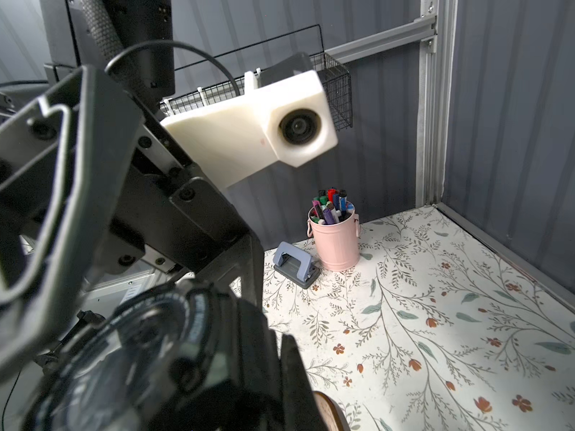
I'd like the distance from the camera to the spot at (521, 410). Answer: ~29.2 cm
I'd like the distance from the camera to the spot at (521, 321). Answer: ~36.5 cm
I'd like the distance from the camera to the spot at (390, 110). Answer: ~58.0 cm
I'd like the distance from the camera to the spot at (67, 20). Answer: ~12.1 cm
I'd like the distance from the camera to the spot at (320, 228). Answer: ~48.6 cm
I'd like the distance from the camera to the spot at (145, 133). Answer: ~9.6 cm
